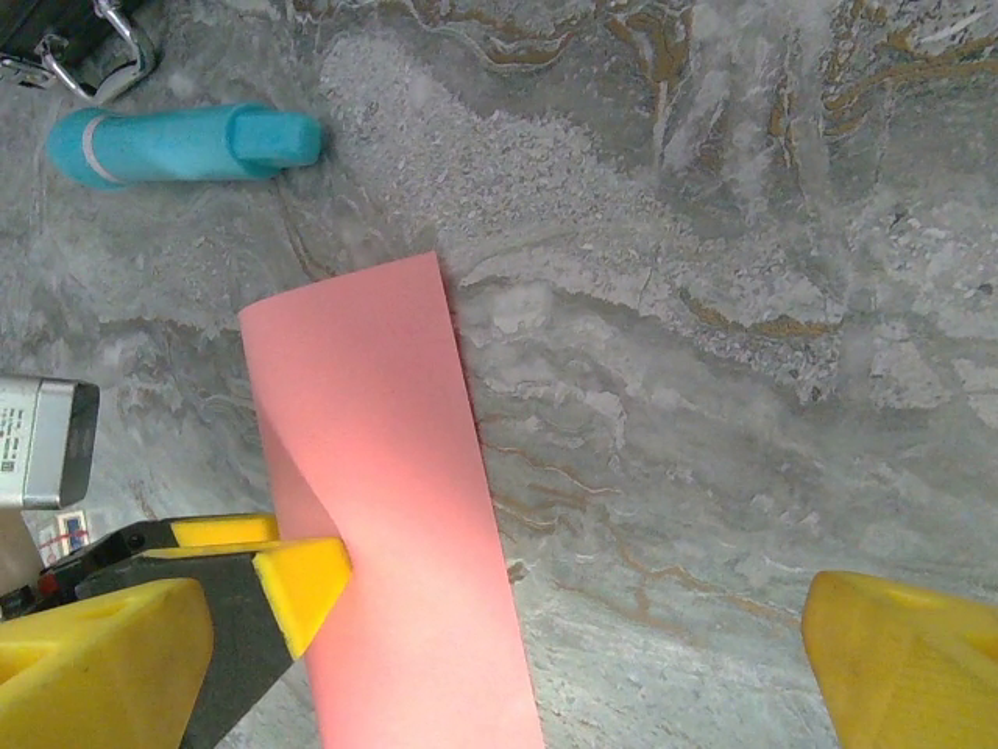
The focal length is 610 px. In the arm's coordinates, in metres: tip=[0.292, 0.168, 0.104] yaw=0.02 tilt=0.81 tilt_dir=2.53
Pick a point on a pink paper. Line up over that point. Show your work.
Pink paper: at (417, 662)
Where the gripper would land: (722, 504)
Error right in the picture ≈ -0.115 m
Error up in the picture ≈ -0.073 m
Picture right, in the arm's axes = (cos(yaw), sin(yaw)) = (cos(0.02), sin(0.02)) = (1.000, 0.020)
Picture up, in the arm's axes = (-sin(yaw), cos(yaw)) = (-0.020, 1.000)
Move = error right · picture right + error up · picture up = -0.115 · (1.000, 0.020) + (-0.073) · (-0.020, 1.000) = (-0.114, -0.075) m
Goal = tip + move = (0.292, 0.168) + (-0.114, -0.075) = (0.178, 0.093) m
Distance to move = √((-0.114)² + (-0.075)²) = 0.136 m
Lined up already (within 0.02 m)? 0.136 ≥ 0.02, so no
